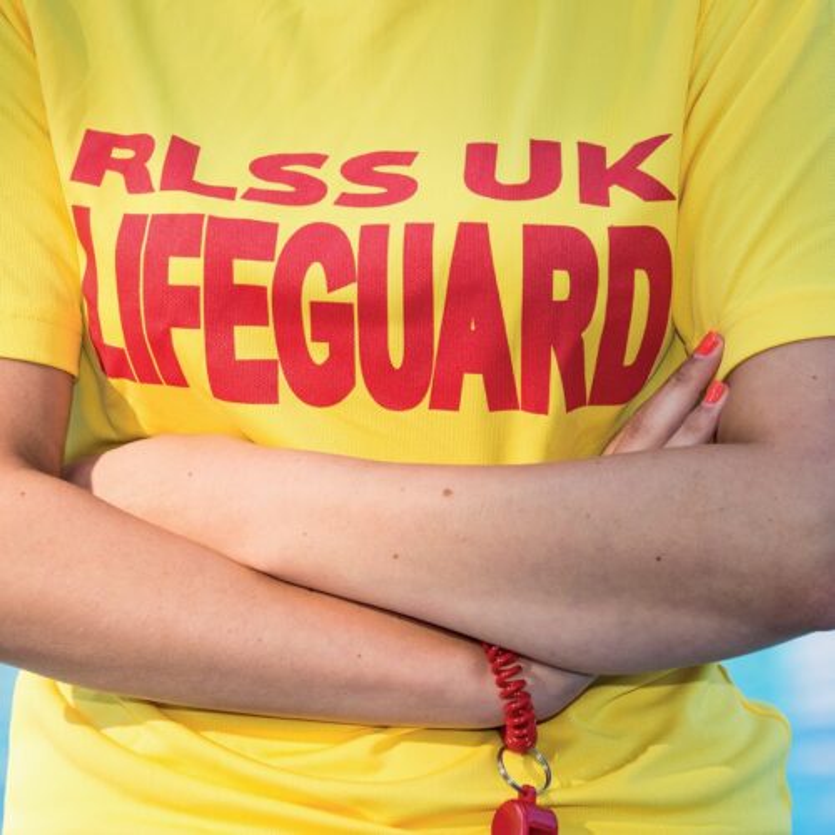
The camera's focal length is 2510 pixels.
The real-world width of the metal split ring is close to 0.024m.
